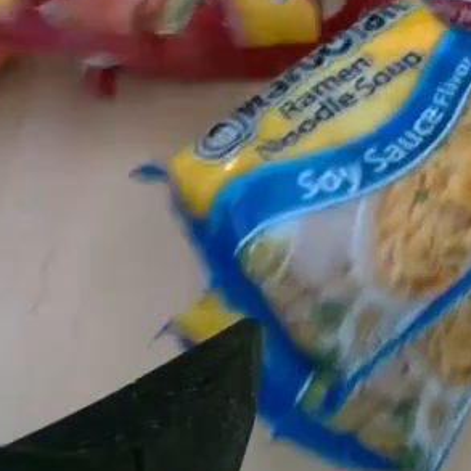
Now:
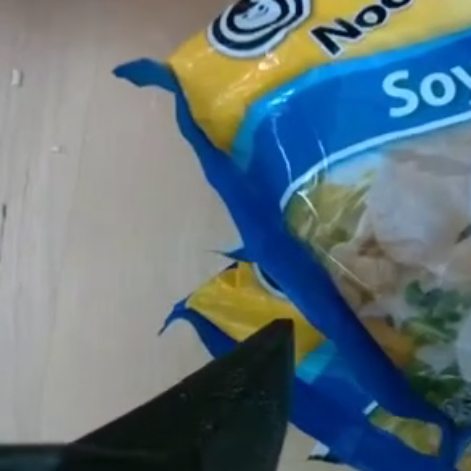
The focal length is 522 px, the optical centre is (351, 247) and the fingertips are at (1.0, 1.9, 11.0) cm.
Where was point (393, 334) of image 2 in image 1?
[299, 332]
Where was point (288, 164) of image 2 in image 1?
[239, 228]
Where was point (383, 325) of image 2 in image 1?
[293, 327]
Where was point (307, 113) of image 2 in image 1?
[251, 196]
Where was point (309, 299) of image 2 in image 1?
[251, 311]
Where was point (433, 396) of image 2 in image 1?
[320, 370]
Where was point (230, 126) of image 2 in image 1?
[204, 205]
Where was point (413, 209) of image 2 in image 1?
[315, 255]
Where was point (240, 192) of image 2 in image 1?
[209, 246]
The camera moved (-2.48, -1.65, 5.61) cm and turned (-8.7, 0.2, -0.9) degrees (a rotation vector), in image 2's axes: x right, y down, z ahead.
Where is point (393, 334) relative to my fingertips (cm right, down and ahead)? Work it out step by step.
In image 1: (299, 332)
Lens distortion: small
With the camera's turn undone = (299, 332) rotated by (8.7, -0.2, 0.9) degrees = (297, 251)
Parallax in x = 297 - 393 = -96 px
Pixels from centre = 297 - 351 = -54 px
Depth = (focal length × move right - pixels from centre × move ahead) / parallax = (522 × (-2.48) - (-54) × 5.61) / (-96) = (-1294.56 - (-302.94)) / (-96) = -991.62 / (-96) = 10.3 cm
Right of the camera = (x - centre x) × depth / focal length = (393 - 351) × 10.3 / 522 = 0.8 cm
Down from the camera = (y - centre y) × depth / focal length = (334 - 247) × 10.3 / 522 = 1.7 cm
Offset = (right, down, depth) - fingertips = (0.8, 1.7, 10.3) - (1.0, 1.9, 11.0) = (-0.2, -0.2, -0.7) cm
Between the fingers? yes
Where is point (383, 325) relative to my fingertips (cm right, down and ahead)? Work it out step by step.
In image 1: (293, 327)
Lens distortion: small
With the camera's turn undone = (293, 327) rotated by (8.7, -0.2, 0.9) degrees = (291, 246)
Parallax in x = 291 - 383 = -92 px
Pixels from centre = 291 - 351 = -60 px
Depth = (focal length × move right - pixels from centre × move ahead) / parallax = (522 × (-2.48) - (-60) × 5.61) / (-92) = (-1294.56 - (-336.6)) / (-92) = -957.96 / (-92) = 10.4 cm
Right of the camera = (x - centre x) × depth / focal length = (383 - 351) × 10.4 / 522 = 0.6 cm
Down from the camera = (y - centre y) × depth / focal length = (325 - 247) × 10.4 / 522 = 1.6 cm
Offset = (right, down, depth) - fingertips = (0.6, 1.6, 10.4) - (1.0, 1.9, 11.0) = (-0.4, -0.3, -0.6) cm
Between the fingers? yes
